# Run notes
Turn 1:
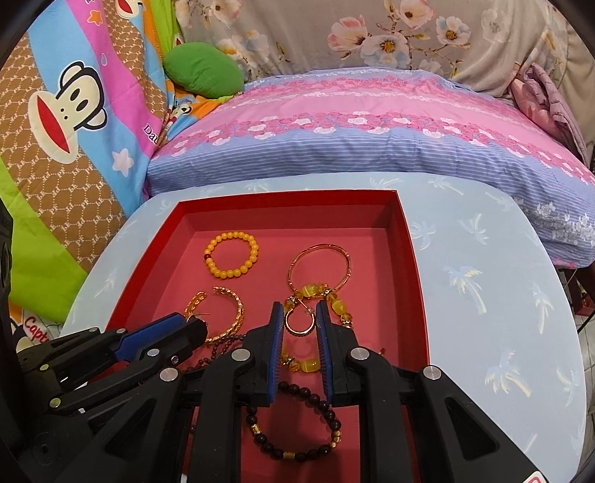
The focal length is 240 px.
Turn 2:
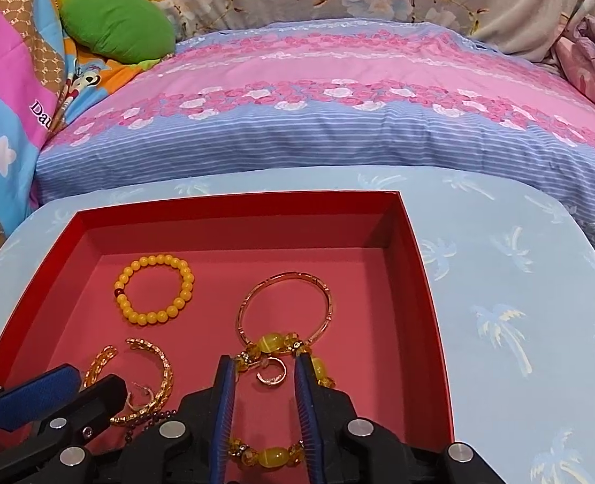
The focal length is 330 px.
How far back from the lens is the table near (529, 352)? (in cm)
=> Approximately 16.1 centimeters
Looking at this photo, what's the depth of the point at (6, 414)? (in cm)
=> Approximately 8.5 centimeters
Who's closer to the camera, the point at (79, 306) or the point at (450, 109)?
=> The point at (79, 306)
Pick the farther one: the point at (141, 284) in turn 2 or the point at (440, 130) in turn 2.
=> The point at (440, 130) in turn 2
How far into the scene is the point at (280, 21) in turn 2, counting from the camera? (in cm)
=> Approximately 91.7 centimeters
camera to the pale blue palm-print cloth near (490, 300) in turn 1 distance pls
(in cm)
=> Approximately 15.5 centimeters
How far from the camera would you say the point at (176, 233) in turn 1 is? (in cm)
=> Approximately 25.0 centimeters
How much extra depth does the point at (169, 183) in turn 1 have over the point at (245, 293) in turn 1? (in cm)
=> Approximately 22.6 centimeters
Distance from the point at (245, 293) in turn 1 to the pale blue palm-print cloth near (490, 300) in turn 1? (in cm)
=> Approximately 22.8 centimeters
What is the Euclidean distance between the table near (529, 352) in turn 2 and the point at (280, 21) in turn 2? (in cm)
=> Approximately 110.7 centimeters
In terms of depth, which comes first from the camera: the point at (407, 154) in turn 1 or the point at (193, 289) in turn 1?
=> The point at (193, 289) in turn 1
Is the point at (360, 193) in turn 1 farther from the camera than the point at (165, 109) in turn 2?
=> No
